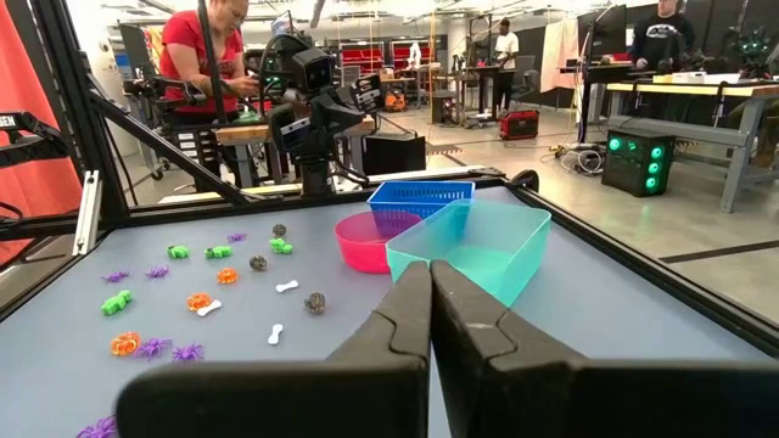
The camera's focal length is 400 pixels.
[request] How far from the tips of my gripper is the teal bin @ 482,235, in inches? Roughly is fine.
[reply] Around 17 in, I'd say.
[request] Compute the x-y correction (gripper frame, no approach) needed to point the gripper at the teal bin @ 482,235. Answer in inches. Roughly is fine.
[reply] Aligning the claw with the teal bin @ 482,235 in the tool frame takes 5 in to the right and 6 in down.
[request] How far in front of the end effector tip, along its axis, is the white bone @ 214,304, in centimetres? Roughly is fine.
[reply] 28 cm or so.
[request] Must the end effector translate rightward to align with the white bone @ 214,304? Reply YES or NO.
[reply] NO.
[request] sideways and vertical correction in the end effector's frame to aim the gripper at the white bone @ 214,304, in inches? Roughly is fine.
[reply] It's 8 in to the left and 7 in down in the gripper's frame.
